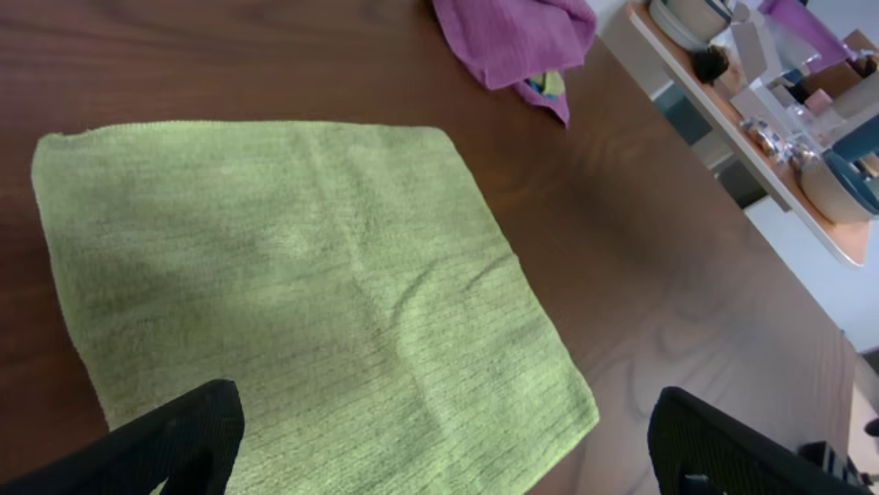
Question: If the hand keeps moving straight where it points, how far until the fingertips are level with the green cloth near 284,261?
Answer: About 17.5 cm

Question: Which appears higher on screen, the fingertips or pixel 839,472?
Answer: The fingertips

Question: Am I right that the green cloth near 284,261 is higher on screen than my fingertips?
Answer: Yes

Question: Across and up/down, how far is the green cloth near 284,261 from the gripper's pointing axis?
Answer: Left 9.8 cm, down 5.8 cm

